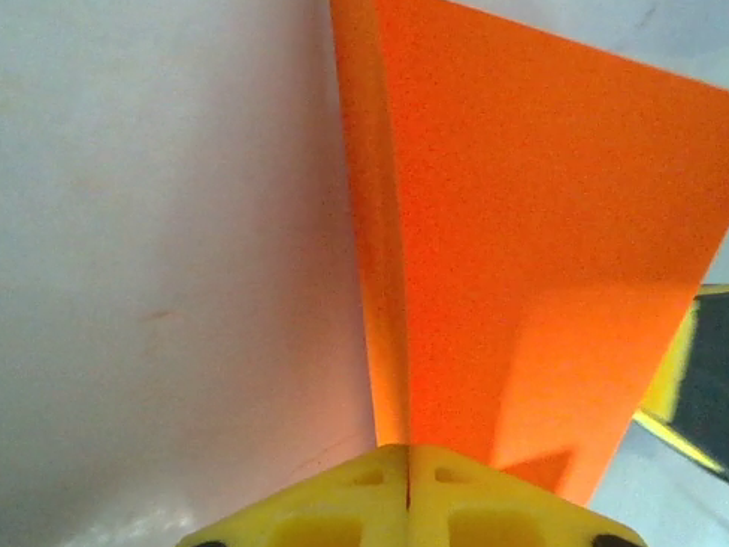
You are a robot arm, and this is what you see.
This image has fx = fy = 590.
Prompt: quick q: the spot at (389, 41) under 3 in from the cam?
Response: no

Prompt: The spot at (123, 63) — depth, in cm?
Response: 8.2 cm

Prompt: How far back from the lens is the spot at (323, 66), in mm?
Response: 106 mm

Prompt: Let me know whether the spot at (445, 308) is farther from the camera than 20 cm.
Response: no

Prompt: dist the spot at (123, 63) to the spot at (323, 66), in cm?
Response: 3.6 cm

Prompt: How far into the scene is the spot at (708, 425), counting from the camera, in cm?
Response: 15.3 cm

